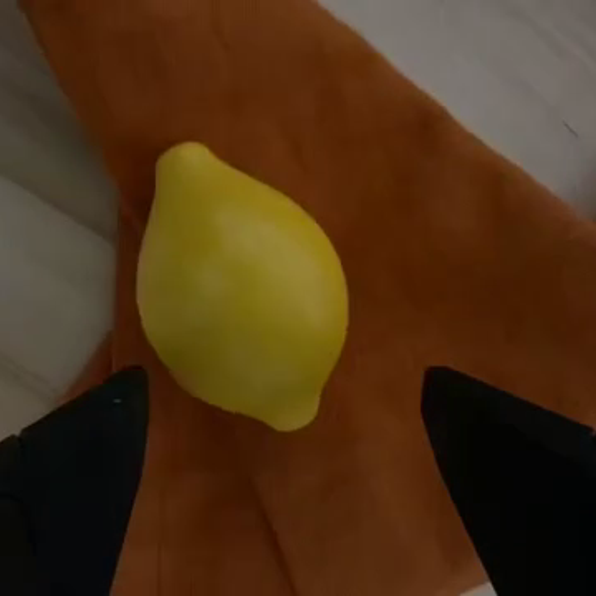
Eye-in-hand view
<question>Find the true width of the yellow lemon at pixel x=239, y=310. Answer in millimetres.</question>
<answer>I'd estimate 44 millimetres.</answer>
